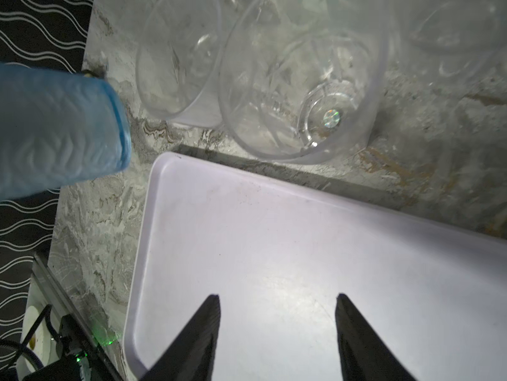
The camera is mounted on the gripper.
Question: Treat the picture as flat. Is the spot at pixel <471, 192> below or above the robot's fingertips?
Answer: In the picture, the spot at pixel <471, 192> is above the robot's fingertips.

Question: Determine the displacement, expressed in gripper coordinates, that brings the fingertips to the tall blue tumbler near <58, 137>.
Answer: You'd move 0.134m left, 0.055m up and 0.063m forward.

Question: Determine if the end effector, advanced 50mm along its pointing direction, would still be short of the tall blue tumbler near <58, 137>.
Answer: Yes

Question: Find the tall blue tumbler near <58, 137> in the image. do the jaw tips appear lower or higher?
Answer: The jaw tips are lower in the image.

